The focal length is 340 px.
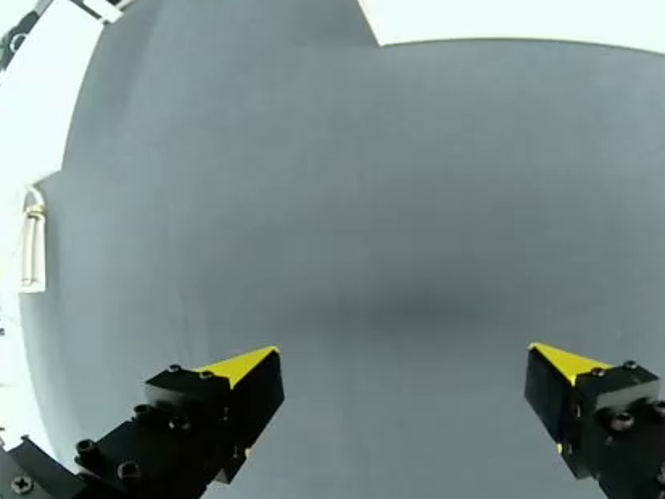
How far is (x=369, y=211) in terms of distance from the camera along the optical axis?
246 millimetres

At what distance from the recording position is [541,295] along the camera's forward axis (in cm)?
19.8

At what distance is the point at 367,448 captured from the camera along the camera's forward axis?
0.773 ft

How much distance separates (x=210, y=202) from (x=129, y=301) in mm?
165

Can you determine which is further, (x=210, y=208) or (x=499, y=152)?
(x=210, y=208)

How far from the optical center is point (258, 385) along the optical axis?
10.2 cm

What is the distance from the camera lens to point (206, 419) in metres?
0.075

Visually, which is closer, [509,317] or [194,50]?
[509,317]

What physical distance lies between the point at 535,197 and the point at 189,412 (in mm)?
232

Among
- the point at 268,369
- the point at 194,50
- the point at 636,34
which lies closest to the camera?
the point at 268,369

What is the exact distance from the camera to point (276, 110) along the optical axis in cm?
28.3

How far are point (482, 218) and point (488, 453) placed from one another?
0.583 feet

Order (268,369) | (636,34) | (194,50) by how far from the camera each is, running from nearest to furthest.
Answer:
(268,369)
(636,34)
(194,50)

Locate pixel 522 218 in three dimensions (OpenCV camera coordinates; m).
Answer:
(0.129, -0.020, 0.206)

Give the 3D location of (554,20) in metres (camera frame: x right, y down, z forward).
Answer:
(0.168, -0.184, 0.181)

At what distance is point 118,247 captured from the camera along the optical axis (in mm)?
354

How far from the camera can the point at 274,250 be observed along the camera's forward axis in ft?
0.893

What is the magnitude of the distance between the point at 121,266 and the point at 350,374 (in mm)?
292

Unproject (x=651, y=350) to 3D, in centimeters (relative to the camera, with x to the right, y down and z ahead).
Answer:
(22.8, 8.3, 16.1)

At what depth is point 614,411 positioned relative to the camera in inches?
2.06

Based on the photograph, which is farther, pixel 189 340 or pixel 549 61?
pixel 189 340

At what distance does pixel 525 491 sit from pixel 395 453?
11.3 cm

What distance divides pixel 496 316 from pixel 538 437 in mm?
104
